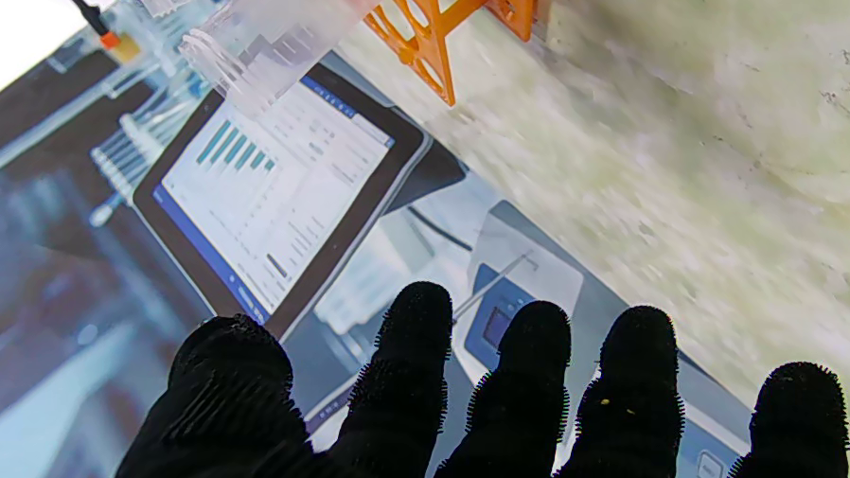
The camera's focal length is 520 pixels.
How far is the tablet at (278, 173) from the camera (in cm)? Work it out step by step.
True span ≈ 38.1 cm
Opposite edges: (195, 286), (346, 82)
Span in pixels = √((346 − 195)² + (286 − 82)²) = 254 px
Depth = focal length × true span ÷ span in pixels = 520 × 38.1 ÷ 254 = 78.0 cm
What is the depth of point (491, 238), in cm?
66.4
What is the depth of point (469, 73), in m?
0.348
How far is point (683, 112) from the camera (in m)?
0.200
